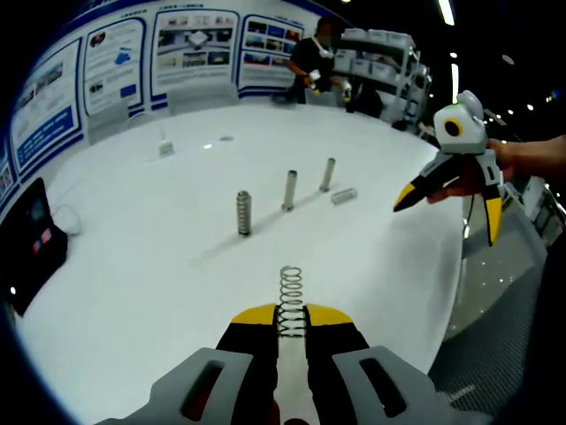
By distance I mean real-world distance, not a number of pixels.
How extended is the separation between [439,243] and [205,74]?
228.7 centimetres

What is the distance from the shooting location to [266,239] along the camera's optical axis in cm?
21.7

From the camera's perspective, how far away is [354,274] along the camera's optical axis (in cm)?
19.0

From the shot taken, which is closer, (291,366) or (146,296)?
(291,366)

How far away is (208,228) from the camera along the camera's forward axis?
0.217 meters

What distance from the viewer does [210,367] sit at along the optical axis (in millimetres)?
47

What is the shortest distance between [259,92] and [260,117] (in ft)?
5.906

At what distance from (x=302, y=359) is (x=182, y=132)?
0.654 metres

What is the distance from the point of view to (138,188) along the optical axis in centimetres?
26.2

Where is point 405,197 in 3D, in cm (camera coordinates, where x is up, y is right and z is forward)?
(2.7, 16.7, 22.4)

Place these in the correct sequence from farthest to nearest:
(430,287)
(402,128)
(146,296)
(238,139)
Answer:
1. (402,128)
2. (238,139)
3. (430,287)
4. (146,296)

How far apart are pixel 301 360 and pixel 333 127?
798 millimetres

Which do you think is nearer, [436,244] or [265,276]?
[265,276]

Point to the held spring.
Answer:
(291, 293)

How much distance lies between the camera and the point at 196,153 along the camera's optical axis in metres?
0.378

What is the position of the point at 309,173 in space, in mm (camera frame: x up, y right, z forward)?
(85, 44, 354)

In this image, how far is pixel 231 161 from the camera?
1.176 feet

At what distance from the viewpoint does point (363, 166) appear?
0.425m
